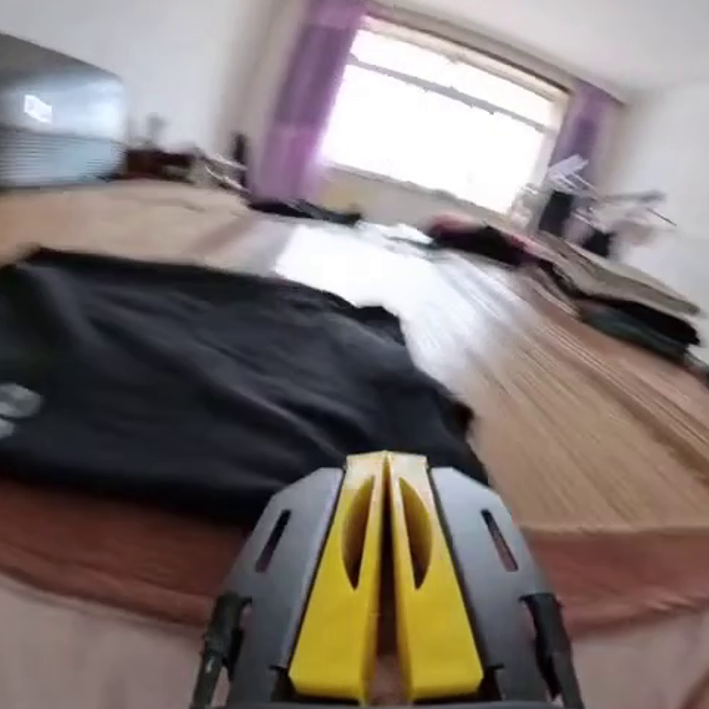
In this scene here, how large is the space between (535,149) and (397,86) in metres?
1.73

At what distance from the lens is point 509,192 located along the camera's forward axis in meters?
4.45

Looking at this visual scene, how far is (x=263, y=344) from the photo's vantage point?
325 millimetres

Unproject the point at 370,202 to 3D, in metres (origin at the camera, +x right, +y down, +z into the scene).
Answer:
(0.156, -1.595, 4.262)

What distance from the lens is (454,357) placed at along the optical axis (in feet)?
1.53

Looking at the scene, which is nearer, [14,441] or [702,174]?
[14,441]

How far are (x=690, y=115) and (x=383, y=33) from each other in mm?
3158

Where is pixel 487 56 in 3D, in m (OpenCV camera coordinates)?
(1.378, -3.344, 3.873)

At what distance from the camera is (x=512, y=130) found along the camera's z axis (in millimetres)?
4237

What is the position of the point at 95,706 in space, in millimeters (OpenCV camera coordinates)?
(-87, 108, 88)

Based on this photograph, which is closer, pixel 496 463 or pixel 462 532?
pixel 462 532

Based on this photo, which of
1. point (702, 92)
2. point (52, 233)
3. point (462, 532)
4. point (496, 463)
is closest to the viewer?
point (462, 532)

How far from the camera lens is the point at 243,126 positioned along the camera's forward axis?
152.43 inches

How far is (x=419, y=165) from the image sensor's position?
14.100 ft

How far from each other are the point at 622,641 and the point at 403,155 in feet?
15.47

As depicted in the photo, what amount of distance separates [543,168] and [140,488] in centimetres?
516.4

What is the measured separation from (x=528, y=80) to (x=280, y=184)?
3029 millimetres

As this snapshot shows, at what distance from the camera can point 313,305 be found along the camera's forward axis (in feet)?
1.46

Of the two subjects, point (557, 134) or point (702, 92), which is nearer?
point (702, 92)

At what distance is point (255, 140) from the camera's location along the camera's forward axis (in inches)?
154.45

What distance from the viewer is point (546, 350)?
58.2cm

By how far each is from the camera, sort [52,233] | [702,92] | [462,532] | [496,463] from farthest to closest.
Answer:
1. [702,92]
2. [52,233]
3. [496,463]
4. [462,532]

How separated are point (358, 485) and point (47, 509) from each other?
14.9 centimetres
